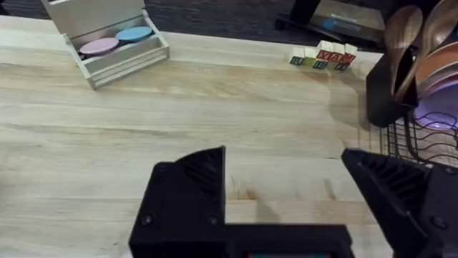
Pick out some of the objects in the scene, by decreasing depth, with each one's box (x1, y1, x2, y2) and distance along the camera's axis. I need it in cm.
1. brown cardboard box: [311, 0, 385, 42]; 208.5 cm
2. wooden letter block: [334, 63, 350, 71]; 68.5 cm
3. wooden letter block: [313, 59, 328, 70]; 68.0 cm
4. wooden letter block: [303, 47, 318, 67]; 66.5 cm
5. wooden letter block: [289, 47, 305, 66]; 66.2 cm
6. wooden letter block: [340, 44, 357, 64]; 64.8 cm
7. wooden letter block: [329, 43, 346, 62]; 64.5 cm
8. wooden letter block: [317, 41, 333, 61]; 64.1 cm
9. black wire dish rack: [381, 113, 458, 167]; 61.9 cm
10. purple plate: [414, 80, 458, 130]; 61.3 cm
11. blue round lid: [115, 27, 152, 41]; 59.6 cm
12. orange plate: [416, 42, 458, 85]; 57.9 cm
13. pink round lid: [80, 37, 119, 54]; 56.7 cm
14. white wooden box: [42, 0, 170, 90]; 55.4 cm
15. black utensil holder: [366, 50, 418, 128]; 54.0 cm
16. wooden spoon: [384, 5, 423, 95]; 49.6 cm
17. wooden spoon: [394, 0, 458, 102]; 49.4 cm

